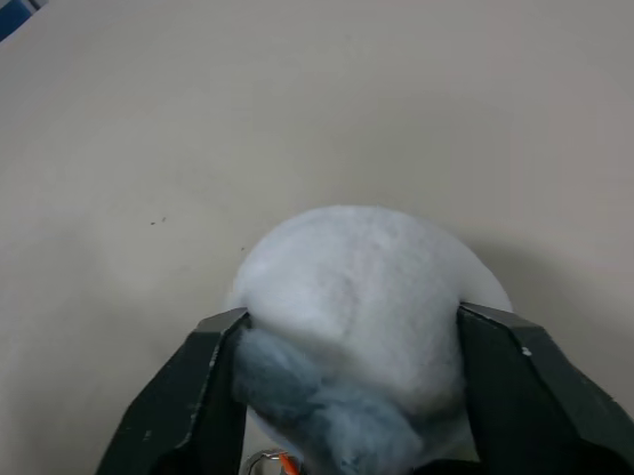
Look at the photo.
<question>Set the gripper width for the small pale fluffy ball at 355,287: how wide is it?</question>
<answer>Approximately 5.7 cm</answer>
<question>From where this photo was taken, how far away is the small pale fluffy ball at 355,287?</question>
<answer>Approximately 8.7 cm</answer>
